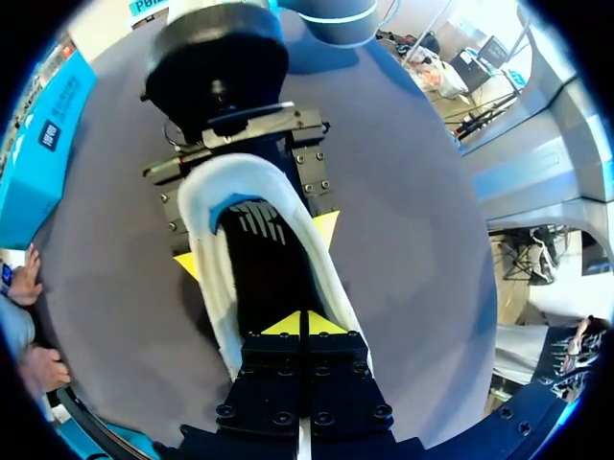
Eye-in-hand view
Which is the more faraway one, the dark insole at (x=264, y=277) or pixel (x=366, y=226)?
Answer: pixel (x=366, y=226)
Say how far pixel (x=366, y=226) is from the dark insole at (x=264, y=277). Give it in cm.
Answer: 11.2 centimeters
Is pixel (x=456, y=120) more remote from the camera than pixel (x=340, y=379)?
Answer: yep
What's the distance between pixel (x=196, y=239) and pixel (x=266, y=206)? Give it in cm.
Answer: 5.8 centimeters
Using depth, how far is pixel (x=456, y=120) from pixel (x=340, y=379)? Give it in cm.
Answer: 222.9 centimeters
